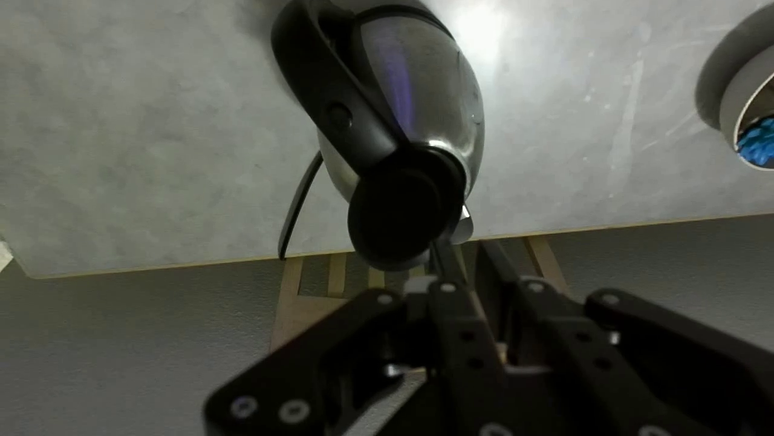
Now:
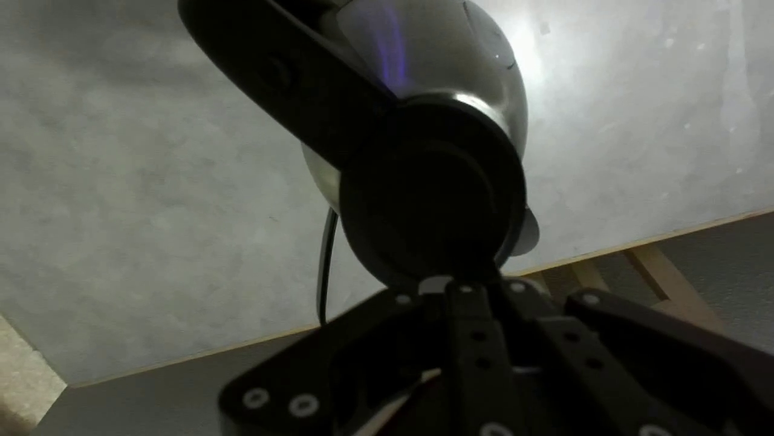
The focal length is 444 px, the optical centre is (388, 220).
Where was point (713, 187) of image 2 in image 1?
[592, 203]
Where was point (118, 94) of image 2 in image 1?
[142, 37]
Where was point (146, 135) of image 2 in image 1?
[160, 77]
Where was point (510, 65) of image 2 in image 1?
[479, 122]
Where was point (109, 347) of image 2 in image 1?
[78, 247]
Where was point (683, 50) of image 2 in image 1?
[595, 106]
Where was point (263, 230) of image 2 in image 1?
[247, 174]
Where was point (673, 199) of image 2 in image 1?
[564, 207]
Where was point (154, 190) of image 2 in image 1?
[156, 123]
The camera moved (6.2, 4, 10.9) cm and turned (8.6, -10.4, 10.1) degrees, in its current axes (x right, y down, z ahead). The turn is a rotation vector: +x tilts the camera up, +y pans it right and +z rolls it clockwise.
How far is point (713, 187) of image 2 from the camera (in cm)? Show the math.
Same point in image 1: (592, 203)
Lens distortion: small
With the camera's turn undone = (592, 203) rotated by (-8.6, 10.4, -10.1) degrees = (698, 224)
Shift in y = 224 − 187 = 37 px
Pixels from centre = 224 − 220 = 4 px
Depth = (focal length × move down − pixels from centre × move ahead) ÷ shift = (444 × 4 − 4 × 10.9) ÷ 37 = (1776 − 43.6) ÷ 37 = 1732.4 ÷ 37 = 46.8 cm
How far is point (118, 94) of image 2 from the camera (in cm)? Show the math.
Same point in image 1: (142, 37)
Lens distortion: small
With the camera's turn undone = (142, 37) rotated by (-8.6, 10.4, -10.1) degrees = (227, 155)
Shift in x = 227 − 118 = 109 px
Pixels from centre = 227 − 388 = -161 px
Depth = (focal length × move right − pixels from centre × move ahead) ÷ shift = (444 × 6.2 − (-161) × 10.9) ÷ 109 = (2752.8 − (-1754.9)) ÷ 109 = 4507.7 ÷ 109 = 41.4 cm
